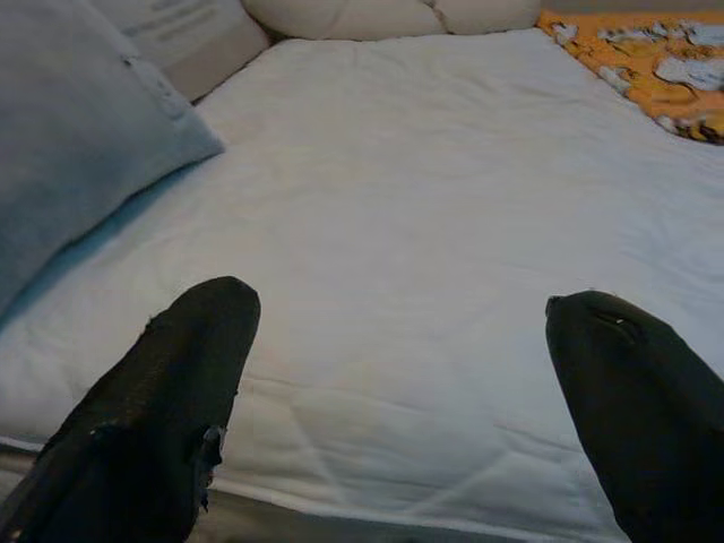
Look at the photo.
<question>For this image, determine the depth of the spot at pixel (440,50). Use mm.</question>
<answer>~1002 mm</answer>
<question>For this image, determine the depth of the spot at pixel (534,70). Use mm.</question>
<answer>~859 mm</answer>
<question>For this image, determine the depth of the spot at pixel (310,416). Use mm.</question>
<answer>~321 mm</answer>
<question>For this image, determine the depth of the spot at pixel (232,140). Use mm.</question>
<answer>~656 mm</answer>
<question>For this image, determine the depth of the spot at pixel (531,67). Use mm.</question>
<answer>~872 mm</answer>
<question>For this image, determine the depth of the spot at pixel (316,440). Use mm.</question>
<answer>~316 mm</answer>
